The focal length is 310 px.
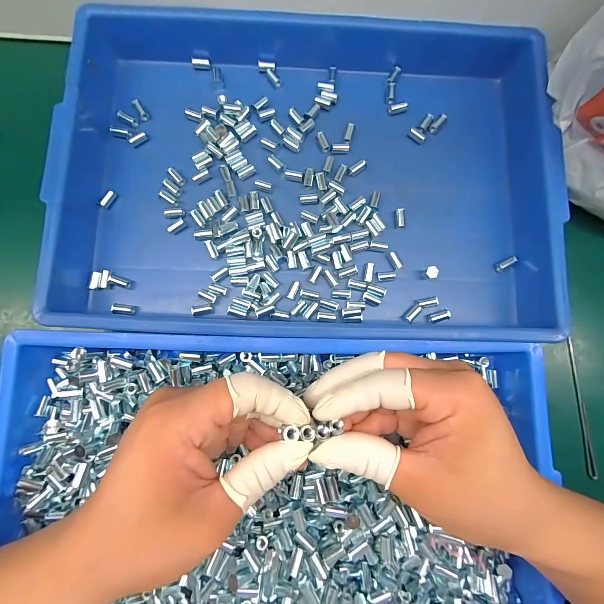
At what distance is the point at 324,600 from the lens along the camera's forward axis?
22.4cm

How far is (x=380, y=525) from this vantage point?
9.16 inches

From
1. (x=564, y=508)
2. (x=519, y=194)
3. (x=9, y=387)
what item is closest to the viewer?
(x=564, y=508)

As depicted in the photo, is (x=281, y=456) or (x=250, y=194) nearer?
(x=281, y=456)

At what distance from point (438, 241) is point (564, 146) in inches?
5.11

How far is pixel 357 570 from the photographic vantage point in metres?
0.240

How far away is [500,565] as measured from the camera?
0.801ft

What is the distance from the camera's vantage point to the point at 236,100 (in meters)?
0.302

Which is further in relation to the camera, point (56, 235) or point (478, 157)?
point (478, 157)

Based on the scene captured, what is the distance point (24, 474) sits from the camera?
238mm

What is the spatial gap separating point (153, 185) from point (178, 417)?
0.235 meters

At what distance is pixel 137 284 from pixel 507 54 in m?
0.414

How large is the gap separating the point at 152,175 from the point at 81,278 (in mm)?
114

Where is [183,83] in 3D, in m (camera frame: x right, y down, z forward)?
(-0.117, -0.216, 0.311)

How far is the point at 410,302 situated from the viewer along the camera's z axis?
0.293 m

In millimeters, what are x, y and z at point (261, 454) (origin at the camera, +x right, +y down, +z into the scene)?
(-22, 83, 169)

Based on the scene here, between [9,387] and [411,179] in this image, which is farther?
[411,179]

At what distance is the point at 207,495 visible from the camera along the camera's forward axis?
0.152 meters

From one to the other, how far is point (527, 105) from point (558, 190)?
90 millimetres

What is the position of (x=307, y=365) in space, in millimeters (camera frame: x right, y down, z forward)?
(5, 53, 261)

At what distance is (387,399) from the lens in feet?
0.556

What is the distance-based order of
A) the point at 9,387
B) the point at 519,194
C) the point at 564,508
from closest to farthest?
1. the point at 564,508
2. the point at 9,387
3. the point at 519,194

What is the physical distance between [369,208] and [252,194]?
0.355ft
